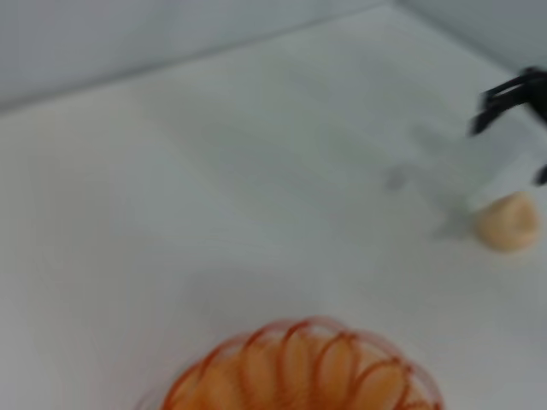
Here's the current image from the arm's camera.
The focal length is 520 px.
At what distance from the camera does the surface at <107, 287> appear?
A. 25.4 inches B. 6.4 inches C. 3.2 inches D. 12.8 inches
D

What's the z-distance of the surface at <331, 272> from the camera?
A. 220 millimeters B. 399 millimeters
B

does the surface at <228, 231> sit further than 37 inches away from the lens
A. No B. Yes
A

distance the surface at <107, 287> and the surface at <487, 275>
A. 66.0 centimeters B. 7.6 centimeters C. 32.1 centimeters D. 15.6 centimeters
C

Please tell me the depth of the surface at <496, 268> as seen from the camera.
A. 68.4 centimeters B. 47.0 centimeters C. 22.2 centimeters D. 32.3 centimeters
B

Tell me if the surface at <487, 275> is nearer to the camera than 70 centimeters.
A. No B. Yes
B

